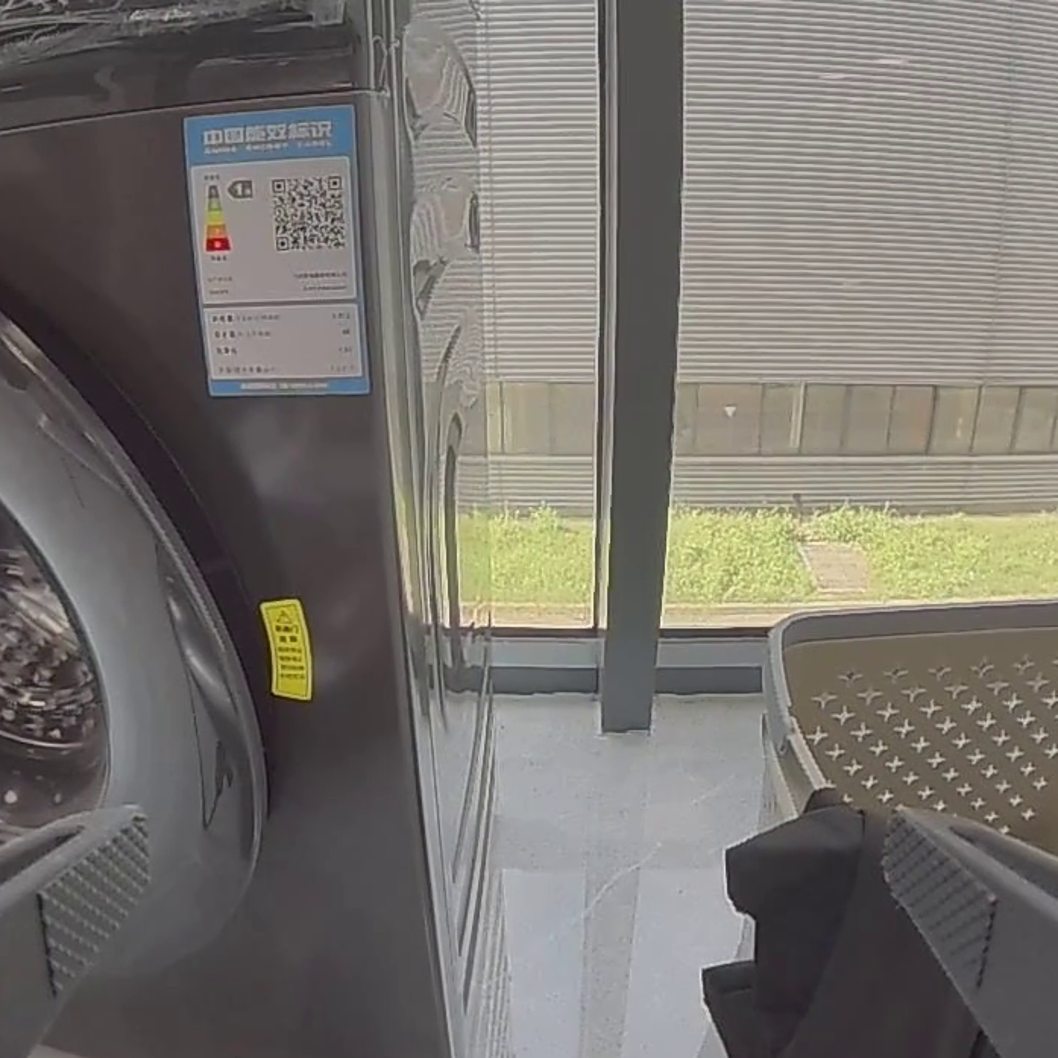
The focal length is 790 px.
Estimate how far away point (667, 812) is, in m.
0.837
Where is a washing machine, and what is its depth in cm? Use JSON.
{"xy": [25, 240], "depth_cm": 29.5}
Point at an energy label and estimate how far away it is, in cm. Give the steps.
Pixel: (277, 272)
Endpoints: (268, 110), (284, 394)
Span in pixels = √((284 - 268)² + (394 - 110)²) = 284 px
Real span ≈ 10.9 cm
Depth = focal length · real span / span in pixels = 790 · 10.9 / 284 = 30.3 cm
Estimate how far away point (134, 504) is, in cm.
28.1
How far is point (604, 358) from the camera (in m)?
0.864
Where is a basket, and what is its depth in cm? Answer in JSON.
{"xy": [1046, 726], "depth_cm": 59.9}
